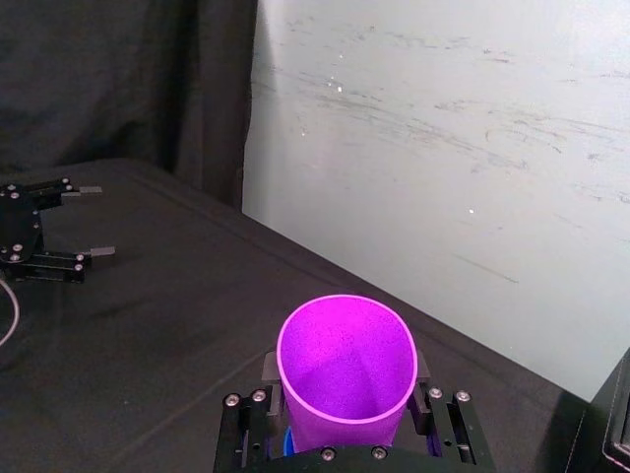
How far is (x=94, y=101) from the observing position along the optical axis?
69.1cm

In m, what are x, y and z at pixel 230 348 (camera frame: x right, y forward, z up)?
(-0.087, 0.383, -0.105)

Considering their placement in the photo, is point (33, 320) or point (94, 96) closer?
point (33, 320)

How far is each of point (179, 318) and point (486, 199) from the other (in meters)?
0.498

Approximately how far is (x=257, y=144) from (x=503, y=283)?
2.102 ft

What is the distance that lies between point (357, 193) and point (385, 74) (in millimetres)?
232

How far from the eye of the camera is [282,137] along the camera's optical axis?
899 mm

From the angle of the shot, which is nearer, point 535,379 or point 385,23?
point 535,379

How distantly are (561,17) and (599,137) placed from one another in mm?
164

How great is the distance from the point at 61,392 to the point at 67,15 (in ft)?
1.993

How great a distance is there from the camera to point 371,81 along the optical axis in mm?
706

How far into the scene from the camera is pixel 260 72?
0.882 m

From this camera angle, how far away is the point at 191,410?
0.319 meters

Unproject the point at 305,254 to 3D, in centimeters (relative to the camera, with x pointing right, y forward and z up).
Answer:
(-1.8, 55.0, -1.7)

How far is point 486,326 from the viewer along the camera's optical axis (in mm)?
695

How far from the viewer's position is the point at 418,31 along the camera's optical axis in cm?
62.4

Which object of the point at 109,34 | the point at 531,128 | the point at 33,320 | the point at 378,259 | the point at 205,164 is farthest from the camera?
the point at 205,164

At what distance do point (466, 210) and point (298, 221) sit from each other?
417 millimetres

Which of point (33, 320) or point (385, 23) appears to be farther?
point (385, 23)

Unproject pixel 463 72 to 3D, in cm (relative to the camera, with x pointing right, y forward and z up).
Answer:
(22.4, 59.8, 26.4)

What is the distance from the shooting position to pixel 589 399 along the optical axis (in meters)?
0.610

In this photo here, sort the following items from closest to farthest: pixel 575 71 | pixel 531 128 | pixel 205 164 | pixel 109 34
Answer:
pixel 575 71, pixel 531 128, pixel 109 34, pixel 205 164

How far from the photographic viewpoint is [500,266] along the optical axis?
64.6 centimetres
